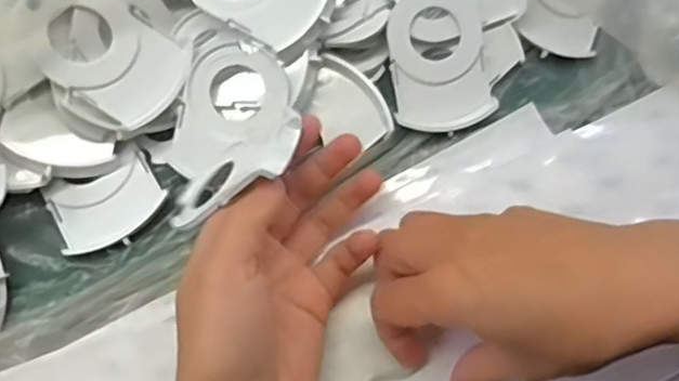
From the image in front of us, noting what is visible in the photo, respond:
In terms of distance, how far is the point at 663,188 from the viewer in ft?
1.168

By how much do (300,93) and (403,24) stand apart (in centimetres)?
7.1

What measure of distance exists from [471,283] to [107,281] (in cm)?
18.9

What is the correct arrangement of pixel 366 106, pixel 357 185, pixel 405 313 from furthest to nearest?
pixel 366 106
pixel 357 185
pixel 405 313

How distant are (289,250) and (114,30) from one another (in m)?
0.147

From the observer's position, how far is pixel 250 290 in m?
0.265

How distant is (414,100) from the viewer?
36.8 cm

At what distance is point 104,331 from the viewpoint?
0.331 meters

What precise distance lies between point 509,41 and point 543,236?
0.509 ft

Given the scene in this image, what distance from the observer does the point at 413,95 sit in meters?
0.368

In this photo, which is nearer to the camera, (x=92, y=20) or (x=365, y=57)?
(x=92, y=20)

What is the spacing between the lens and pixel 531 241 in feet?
0.858

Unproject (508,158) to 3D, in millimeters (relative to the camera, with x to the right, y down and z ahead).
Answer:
(96, -18, 365)

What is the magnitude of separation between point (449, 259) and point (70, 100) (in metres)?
0.205

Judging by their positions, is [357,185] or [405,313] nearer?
[405,313]

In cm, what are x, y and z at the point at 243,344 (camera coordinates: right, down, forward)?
(-3.7, 6.0, 25.8)

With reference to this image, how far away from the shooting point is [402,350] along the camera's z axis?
0.314 metres

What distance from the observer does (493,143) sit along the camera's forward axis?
0.370 m

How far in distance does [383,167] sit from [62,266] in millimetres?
175

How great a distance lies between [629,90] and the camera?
0.381m

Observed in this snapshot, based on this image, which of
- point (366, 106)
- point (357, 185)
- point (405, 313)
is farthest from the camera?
point (366, 106)

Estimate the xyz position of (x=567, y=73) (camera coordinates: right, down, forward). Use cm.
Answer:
(13.8, -7.1, 38.5)
